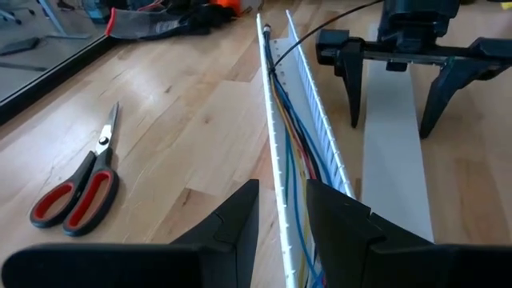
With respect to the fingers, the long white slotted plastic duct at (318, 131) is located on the right.
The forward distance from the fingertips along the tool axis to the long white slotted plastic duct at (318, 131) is 16.0 centimetres.
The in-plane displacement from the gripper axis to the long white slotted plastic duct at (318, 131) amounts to 5.2 centimetres right and 2.2 centimetres down.
